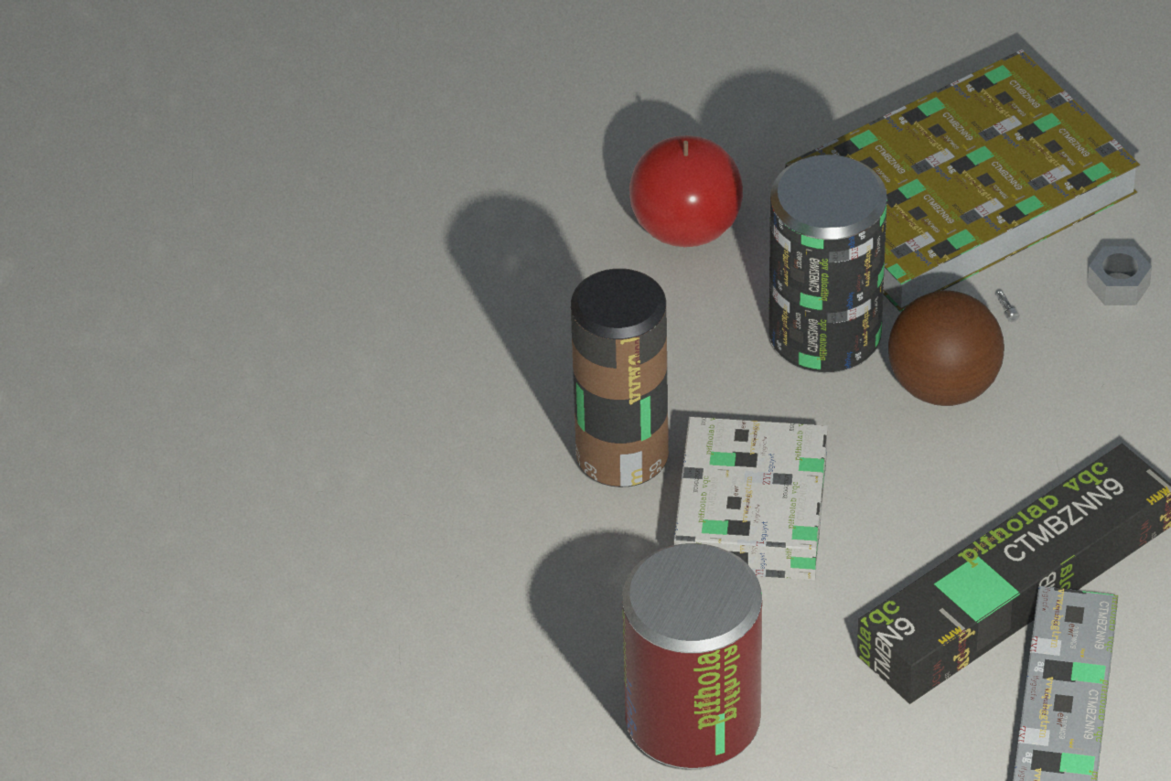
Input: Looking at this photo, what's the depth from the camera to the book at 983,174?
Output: Roughly 2.7 m.
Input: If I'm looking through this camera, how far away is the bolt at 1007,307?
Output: Roughly 2.6 m.
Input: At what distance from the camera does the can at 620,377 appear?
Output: Roughly 2.5 m.
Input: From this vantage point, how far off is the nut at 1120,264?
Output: Roughly 2.7 m.
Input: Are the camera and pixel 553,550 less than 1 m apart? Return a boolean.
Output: False
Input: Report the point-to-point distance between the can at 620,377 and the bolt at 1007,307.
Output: Roughly 0.3 m.
